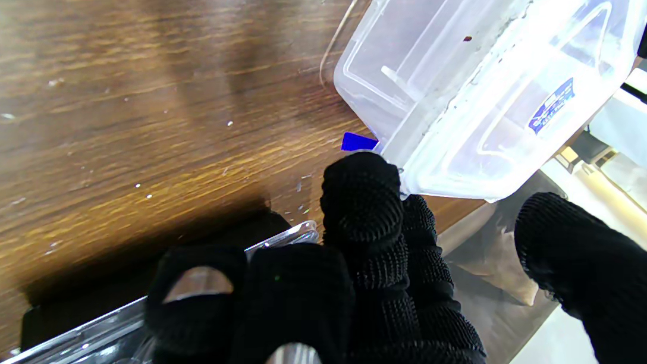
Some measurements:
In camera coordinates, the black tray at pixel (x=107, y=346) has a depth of 14.5 cm.
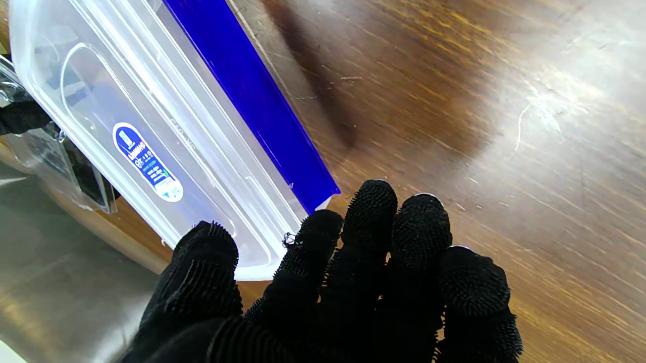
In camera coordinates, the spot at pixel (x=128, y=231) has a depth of 48.9 cm.
